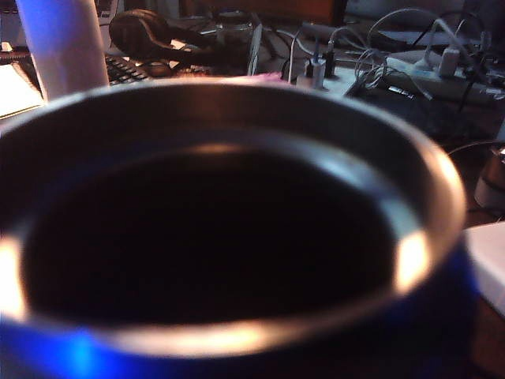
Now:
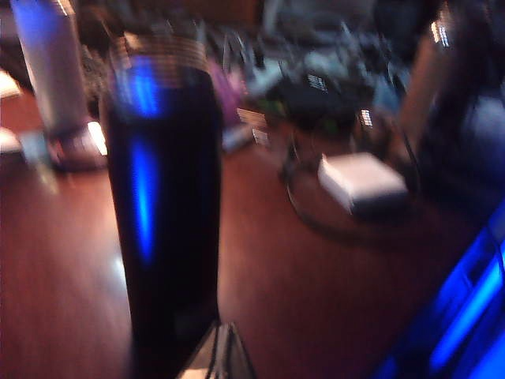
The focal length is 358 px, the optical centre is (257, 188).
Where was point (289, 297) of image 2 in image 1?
out of view
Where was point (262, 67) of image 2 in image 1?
[333, 78]
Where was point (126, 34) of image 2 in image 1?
[174, 43]
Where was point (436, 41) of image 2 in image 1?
out of view
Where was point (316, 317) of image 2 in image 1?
out of view
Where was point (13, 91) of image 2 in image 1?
[38, 111]
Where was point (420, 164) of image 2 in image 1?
out of view
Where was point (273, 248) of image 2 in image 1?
out of view
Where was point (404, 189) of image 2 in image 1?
out of view
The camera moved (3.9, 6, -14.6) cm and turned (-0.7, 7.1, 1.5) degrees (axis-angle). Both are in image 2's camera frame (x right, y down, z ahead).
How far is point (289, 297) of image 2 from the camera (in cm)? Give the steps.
In image 1: out of view, so can't triangulate
Estimated depth: about 30.2 cm
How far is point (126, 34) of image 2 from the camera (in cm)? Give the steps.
In image 1: (174, 43)
Lens distortion: small
With the camera's turn undone = (174, 43) rotated by (0.7, -7.1, -1.5) degrees = (121, 35)
Disparity in x = 121 - 126 = -5 px, too small to triangulate
Estimated depth: about 90.7 cm
